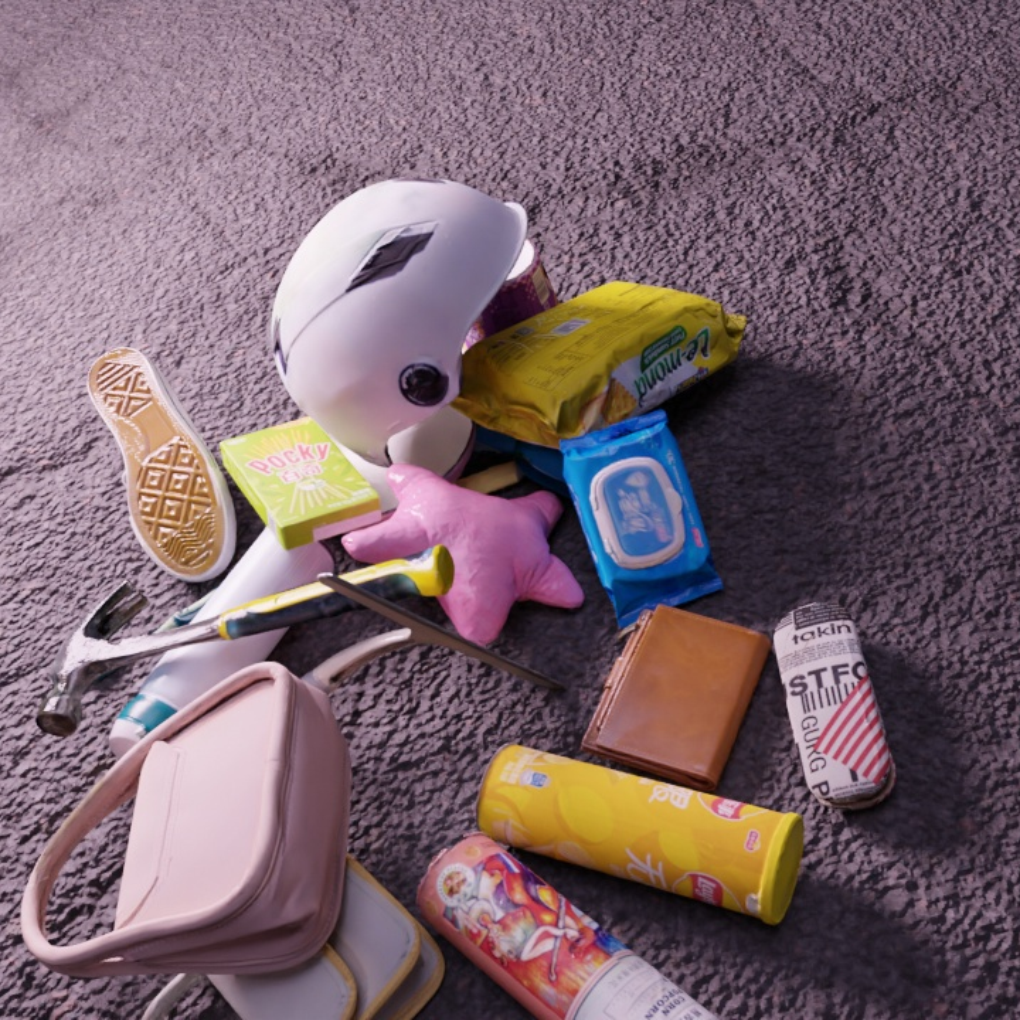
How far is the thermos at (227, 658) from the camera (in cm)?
103.5
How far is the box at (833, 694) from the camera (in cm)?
92.0
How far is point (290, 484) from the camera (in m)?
1.080
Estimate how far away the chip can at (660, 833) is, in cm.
87.0
